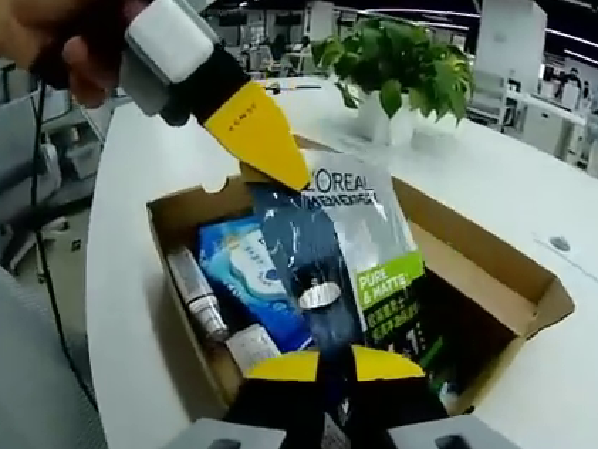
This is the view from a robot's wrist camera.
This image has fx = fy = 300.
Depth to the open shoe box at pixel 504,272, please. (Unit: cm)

Roughly 26.6 cm.

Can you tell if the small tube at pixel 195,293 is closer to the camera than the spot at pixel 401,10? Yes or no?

Yes.

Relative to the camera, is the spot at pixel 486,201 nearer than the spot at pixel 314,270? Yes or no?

No.

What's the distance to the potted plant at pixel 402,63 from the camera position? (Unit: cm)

Roughly 50.8 cm.

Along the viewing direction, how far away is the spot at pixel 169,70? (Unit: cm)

Roughly 8.9 cm.

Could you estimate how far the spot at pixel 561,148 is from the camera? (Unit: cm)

Roughly 210.4 cm.

